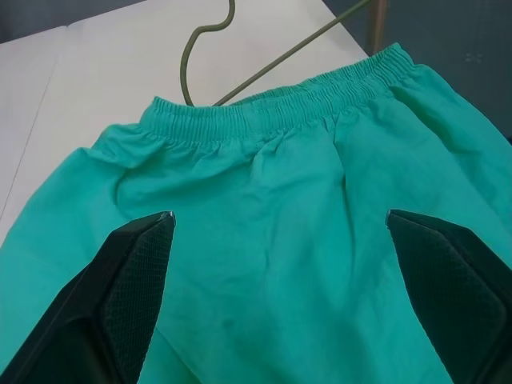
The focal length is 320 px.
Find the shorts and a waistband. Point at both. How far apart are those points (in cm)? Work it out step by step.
Shorts: pixel (280, 182), depth ~ 21.1 cm
Waistband: pixel (282, 108), depth ~ 24.8 cm
Difference in the image plane ~ 5.9 cm
Depth difference = 24.8 - 21.1 = 3.7 cm
Distance = sqrt(difference in the image plane**2 + depth difference**2) = sqrt(5.9**2 + 3.7**2) = 7.0 cm
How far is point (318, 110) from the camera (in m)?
0.246
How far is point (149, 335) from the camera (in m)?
0.081
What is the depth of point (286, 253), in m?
0.187
